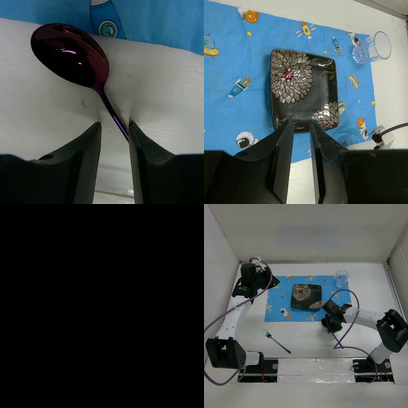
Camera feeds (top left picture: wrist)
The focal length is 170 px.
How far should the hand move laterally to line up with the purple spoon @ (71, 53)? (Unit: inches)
left 1
